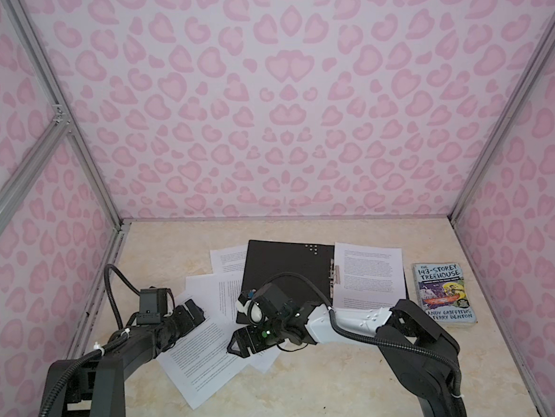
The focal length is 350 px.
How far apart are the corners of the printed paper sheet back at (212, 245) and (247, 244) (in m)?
0.113
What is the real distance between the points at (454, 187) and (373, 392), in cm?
73.6
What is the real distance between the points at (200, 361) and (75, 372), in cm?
44.7
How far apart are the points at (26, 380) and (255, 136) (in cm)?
84.8
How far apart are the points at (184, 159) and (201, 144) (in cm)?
7.7
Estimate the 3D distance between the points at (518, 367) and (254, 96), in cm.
100.7
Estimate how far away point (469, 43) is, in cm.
84.9
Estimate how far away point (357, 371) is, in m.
0.898
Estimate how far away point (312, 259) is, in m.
1.123
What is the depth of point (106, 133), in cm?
101.5
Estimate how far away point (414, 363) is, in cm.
51.5
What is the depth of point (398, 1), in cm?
78.9
